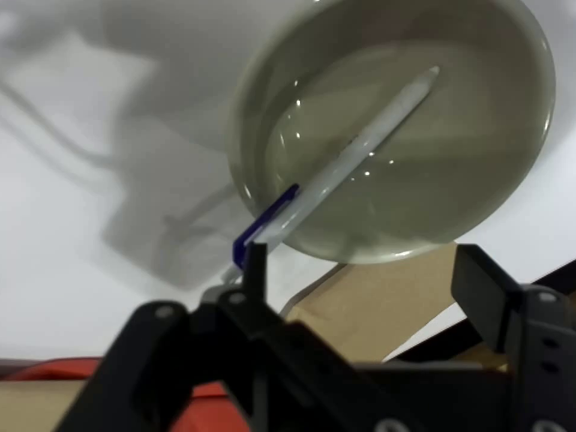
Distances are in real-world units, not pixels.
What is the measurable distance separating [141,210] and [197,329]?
162 millimetres

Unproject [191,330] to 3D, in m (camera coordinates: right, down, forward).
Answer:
(-0.025, 0.030, 0.114)

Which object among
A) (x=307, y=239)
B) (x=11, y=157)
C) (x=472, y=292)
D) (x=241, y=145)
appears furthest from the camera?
(x=11, y=157)

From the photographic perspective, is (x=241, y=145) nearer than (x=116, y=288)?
Yes

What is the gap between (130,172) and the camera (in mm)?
244

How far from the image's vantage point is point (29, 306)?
0.974 ft

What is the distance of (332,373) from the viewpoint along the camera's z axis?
85 mm

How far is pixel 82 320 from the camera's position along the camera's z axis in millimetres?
311

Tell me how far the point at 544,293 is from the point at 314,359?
0.243ft

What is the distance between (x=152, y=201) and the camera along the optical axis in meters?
0.257

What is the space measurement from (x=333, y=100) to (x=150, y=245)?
14.4 centimetres

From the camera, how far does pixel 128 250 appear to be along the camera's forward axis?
0.908 ft

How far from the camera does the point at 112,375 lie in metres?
0.090

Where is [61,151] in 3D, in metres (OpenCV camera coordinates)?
(-0.121, -0.034, 0.232)

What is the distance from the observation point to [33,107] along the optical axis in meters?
0.217

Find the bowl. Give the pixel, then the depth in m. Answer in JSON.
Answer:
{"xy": [456, 174], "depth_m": 0.216}

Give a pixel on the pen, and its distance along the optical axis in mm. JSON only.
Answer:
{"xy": [351, 155], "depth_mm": 212}

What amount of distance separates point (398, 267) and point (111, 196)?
0.194m

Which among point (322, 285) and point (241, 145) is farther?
point (322, 285)
